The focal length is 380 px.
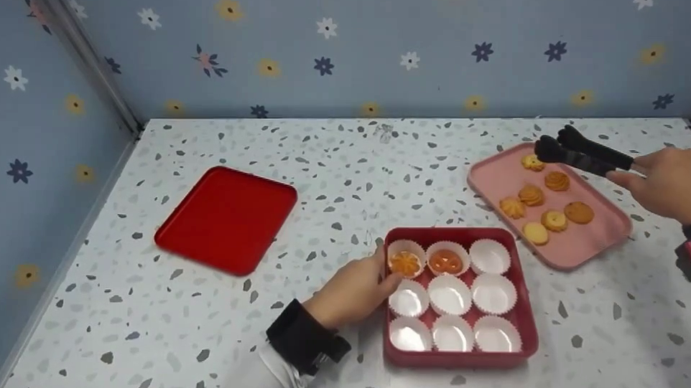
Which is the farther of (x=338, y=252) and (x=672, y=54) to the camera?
(x=672, y=54)

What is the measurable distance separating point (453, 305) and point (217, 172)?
481 millimetres

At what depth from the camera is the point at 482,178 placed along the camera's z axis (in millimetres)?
662

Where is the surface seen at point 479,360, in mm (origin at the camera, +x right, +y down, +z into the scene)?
(170, 212, 459)

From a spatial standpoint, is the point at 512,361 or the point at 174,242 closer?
the point at 512,361

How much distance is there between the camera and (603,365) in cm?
45.8

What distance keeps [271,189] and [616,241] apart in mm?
571

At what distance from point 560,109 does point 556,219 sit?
0.959 ft

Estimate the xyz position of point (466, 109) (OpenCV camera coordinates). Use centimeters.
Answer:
(25.0, -17.4, 78.6)

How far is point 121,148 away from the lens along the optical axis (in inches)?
33.23

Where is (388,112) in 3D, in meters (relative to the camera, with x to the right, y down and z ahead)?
(0.090, -0.170, 0.803)

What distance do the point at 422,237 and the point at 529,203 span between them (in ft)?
0.692

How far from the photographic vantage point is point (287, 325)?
405mm

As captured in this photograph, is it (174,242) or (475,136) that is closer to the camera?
(174,242)

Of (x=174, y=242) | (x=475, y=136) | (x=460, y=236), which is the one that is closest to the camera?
(x=460, y=236)

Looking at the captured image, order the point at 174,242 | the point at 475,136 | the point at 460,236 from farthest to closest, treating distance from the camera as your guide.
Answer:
the point at 475,136
the point at 174,242
the point at 460,236

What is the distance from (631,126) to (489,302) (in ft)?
1.739

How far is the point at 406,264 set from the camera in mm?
558

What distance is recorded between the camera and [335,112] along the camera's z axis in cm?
80.8

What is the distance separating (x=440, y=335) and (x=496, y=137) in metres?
0.434

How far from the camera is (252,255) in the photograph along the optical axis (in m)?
0.604

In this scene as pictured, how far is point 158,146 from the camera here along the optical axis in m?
0.783

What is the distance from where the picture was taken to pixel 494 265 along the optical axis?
558 mm
